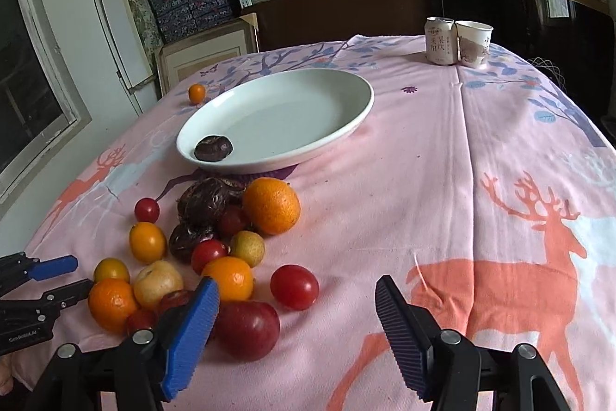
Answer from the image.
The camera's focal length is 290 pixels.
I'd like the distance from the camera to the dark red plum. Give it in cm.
14.2
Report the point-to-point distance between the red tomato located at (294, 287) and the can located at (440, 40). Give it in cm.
49.9
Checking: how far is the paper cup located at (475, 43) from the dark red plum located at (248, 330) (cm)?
54.3
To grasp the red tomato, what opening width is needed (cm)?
3.2
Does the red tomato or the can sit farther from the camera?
can
